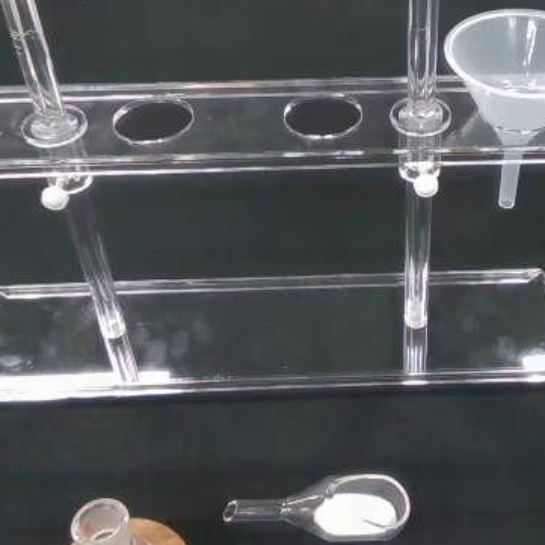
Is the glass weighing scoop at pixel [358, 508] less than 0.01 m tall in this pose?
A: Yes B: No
B

